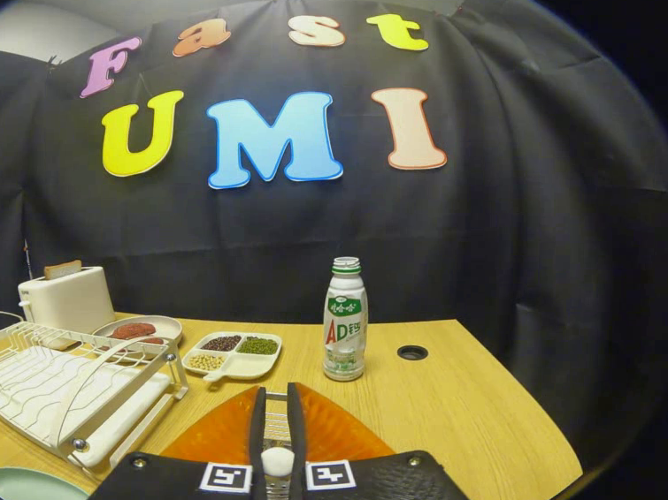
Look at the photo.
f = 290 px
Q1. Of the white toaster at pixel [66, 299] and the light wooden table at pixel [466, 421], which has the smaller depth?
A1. The light wooden table.

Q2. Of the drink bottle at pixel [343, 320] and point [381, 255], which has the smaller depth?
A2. The drink bottle at pixel [343, 320].

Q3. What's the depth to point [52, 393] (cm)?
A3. Around 21.0 cm.

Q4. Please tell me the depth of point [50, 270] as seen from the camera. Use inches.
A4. Around 15.4 in.

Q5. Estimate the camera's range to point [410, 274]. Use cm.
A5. Around 72.2 cm.

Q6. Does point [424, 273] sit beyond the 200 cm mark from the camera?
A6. No.

